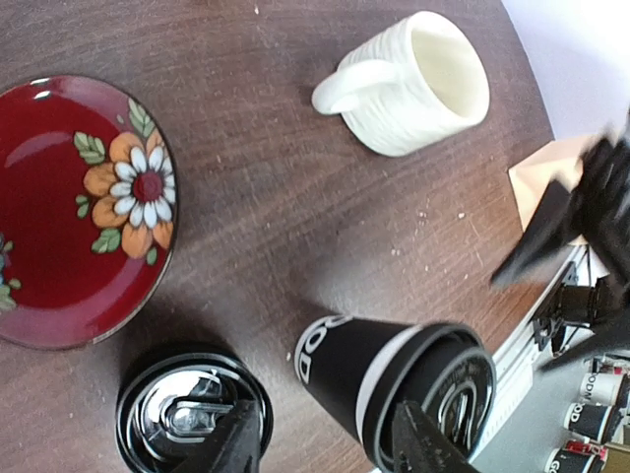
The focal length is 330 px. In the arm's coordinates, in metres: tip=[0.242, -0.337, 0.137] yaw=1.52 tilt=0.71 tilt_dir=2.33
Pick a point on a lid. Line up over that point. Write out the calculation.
Lid: at (193, 419)
Going straight down, the gripper lands at: (226, 337)
Error right in the picture ≈ -0.030 m
Error up in the picture ≈ -0.042 m
Picture right, in the arm's axes = (cos(yaw), sin(yaw)) = (cos(1.52), sin(1.52)) = (0.051, 0.999)
Picture up, in the arm's axes = (-sin(yaw), cos(yaw)) = (-0.999, 0.051)
Move = error right × picture right + error up × picture up = -0.030 × (0.051, 0.999) + (-0.042) × (-0.999, 0.051) = (0.040, -0.032) m
Goal = tip + move = (0.242, -0.337) + (0.040, -0.032) = (0.282, -0.369) m
Length of the move = √(0.040² + (-0.032)²) = 0.051 m
Lined up before the move (within 0.02 m)? 0.051 ≥ 0.02, so no
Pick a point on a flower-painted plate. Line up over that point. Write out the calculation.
Flower-painted plate: at (79, 207)
Going straight down, the gripper lands at: (226, 337)
Error right in the picture ≈ -0.095 m
Error up in the picture ≈ 0.078 m
Picture right, in the arm's axes = (cos(yaw), sin(yaw)) = (cos(1.52), sin(1.52)) = (0.051, 0.999)
Picture up, in the arm's axes = (-sin(yaw), cos(yaw)) = (-0.999, 0.051)
Move = error right × picture right + error up × picture up = -0.095 × (0.051, 0.999) + 0.078 × (-0.999, 0.051) = (-0.083, -0.091) m
Goal = tip + move = (0.242, -0.337) + (-0.083, -0.091) = (0.159, -0.428) m
Length of the move = √((-0.083)² + (-0.091)²) = 0.123 m
Lined up before the move (within 0.02 m)? 0.123 ≥ 0.02, so no
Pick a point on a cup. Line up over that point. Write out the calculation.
Cup: at (394, 393)
Going straight down, the gripper lands at: (226, 337)
Error right in the picture ≈ 0.047 m
Error up in the picture ≈ -0.010 m
Picture right, in the arm's axes = (cos(yaw), sin(yaw)) = (cos(1.52), sin(1.52)) = (0.051, 0.999)
Picture up, in the arm's axes = (-sin(yaw), cos(yaw)) = (-0.999, 0.051)
Move = error right × picture right + error up × picture up = 0.047 × (0.051, 0.999) + (-0.010) × (-0.999, 0.051) = (0.012, 0.046) m
Goal = tip + move = (0.242, -0.337) + (0.012, 0.046) = (0.254, -0.291) m
Length of the move = √(0.012² + 0.046²) = 0.048 m
Lined up before the move (within 0.02 m)? 0.048 ≥ 0.02, so no
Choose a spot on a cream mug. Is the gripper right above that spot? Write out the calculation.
Cream mug: at (409, 84)
Going straight down, the gripper lands at: (226, 337)
Error right in the picture ≈ 0.088 m
Error up in the picture ≈ 0.161 m
Picture right, in the arm's axes = (cos(yaw), sin(yaw)) = (cos(1.52), sin(1.52)) = (0.051, 0.999)
Picture up, in the arm's axes = (-sin(yaw), cos(yaw)) = (-0.999, 0.051)
Move = error right × picture right + error up × picture up = 0.088 × (0.051, 0.999) + 0.161 × (-0.999, 0.051) = (-0.156, 0.096) m
Goal = tip + move = (0.242, -0.337) + (-0.156, 0.096) = (0.086, -0.241) m
Length of the move = √((-0.156)² + 0.096²) = 0.183 m
Lined up (within 0.02 m)? 0.183 ≥ 0.02, so no
